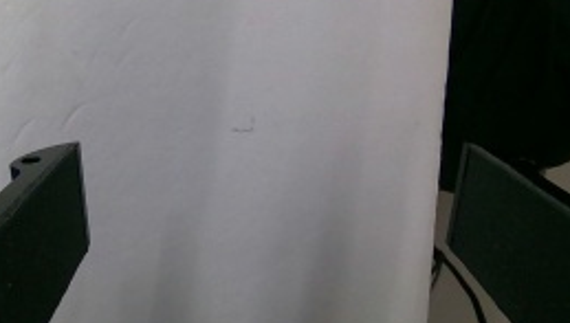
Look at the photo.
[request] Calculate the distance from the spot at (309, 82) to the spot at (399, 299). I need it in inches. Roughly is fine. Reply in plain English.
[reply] Around 3 in, point to point.
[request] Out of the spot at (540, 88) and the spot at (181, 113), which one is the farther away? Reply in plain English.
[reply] The spot at (540, 88) is further.
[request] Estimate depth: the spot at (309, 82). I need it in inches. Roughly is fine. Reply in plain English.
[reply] Somewhere near 6 in.
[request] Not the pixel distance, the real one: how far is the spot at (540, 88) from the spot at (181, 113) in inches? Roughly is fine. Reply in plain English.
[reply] Straight line: 8 in.
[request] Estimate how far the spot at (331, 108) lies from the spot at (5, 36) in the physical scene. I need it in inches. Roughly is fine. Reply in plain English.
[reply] Somewhere around 4 in.
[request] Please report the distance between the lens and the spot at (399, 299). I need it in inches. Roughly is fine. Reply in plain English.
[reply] 6 in.
